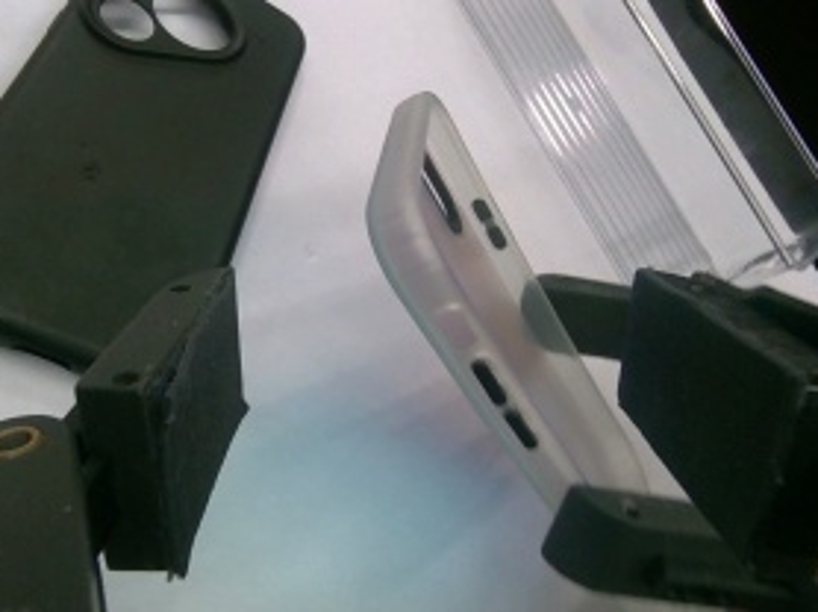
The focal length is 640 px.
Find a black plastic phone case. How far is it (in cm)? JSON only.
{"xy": [89, 207], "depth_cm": 18.1}
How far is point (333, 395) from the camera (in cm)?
21.3
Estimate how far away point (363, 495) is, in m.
0.205
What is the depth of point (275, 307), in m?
0.213
